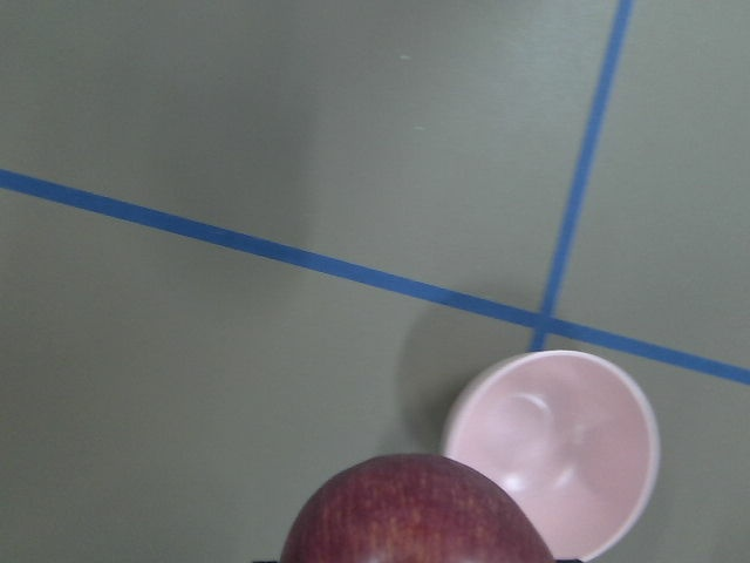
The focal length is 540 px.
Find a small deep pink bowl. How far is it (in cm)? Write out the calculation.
Pixel: (556, 425)
Edge pixels: (487, 369), (641, 512)
Size in the image = sqrt((641 - 487)**2 + (512 - 369)**2) = 210 px
Physical size ~ 12.3 cm
Distance from the camera = focal length * physical size / size in the image = 540 * 12.3 / 210 = 31.6 cm
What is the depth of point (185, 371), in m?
0.325
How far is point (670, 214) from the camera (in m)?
0.362
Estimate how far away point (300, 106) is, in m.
0.328
